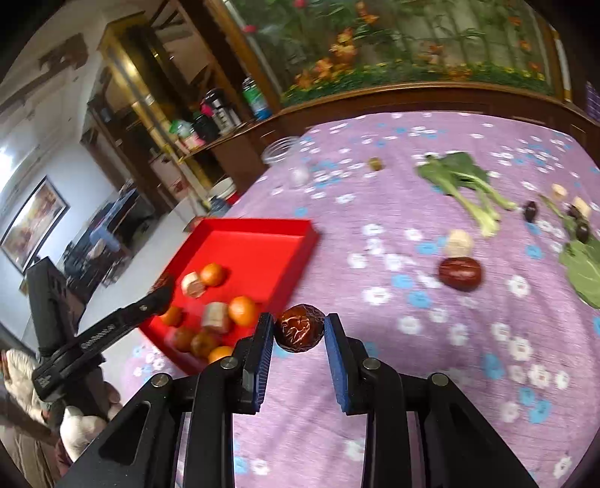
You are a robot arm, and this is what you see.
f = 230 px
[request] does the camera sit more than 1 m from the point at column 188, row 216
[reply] yes
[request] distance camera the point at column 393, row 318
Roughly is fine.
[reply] Approximately 20 cm.
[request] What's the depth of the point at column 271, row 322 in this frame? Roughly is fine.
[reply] About 11 cm from the camera.
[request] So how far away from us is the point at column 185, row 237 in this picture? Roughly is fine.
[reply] It's about 240 cm away.
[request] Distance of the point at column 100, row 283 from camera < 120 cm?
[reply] no
